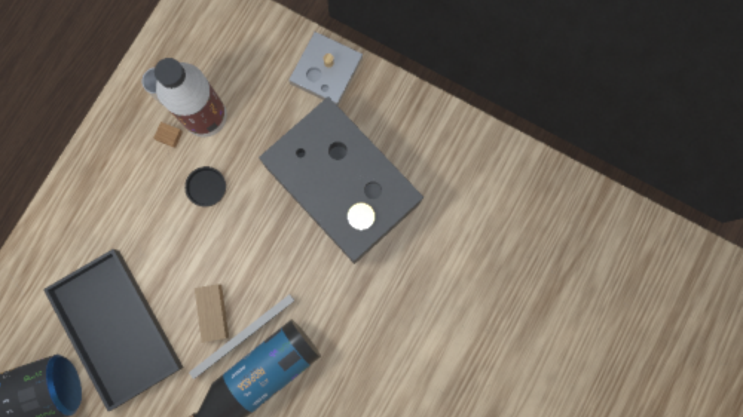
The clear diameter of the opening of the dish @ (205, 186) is 0.047 meters.
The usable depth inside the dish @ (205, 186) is 0.006 meters.
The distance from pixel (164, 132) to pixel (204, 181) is 0.081 meters.
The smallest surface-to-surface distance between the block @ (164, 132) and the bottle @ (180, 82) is 0.007 meters.
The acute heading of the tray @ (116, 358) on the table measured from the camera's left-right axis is 59°.
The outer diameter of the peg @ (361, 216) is 0.030 meters.
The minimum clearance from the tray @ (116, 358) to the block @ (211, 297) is 0.039 meters.
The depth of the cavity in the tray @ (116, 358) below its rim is 0.017 meters.
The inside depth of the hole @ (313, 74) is 0.009 meters.
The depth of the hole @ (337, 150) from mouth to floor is 0.024 meters.
